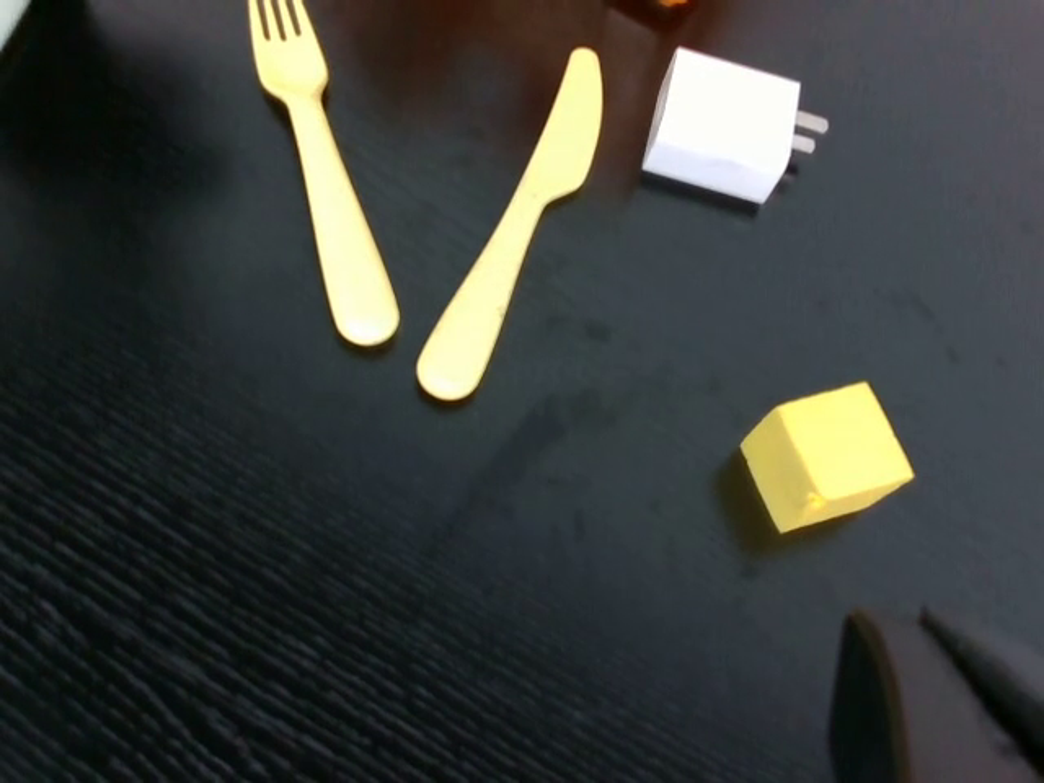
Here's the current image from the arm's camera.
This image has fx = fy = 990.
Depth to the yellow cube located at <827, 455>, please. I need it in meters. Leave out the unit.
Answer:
0.324
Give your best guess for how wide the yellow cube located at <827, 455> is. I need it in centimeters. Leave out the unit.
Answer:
5.0
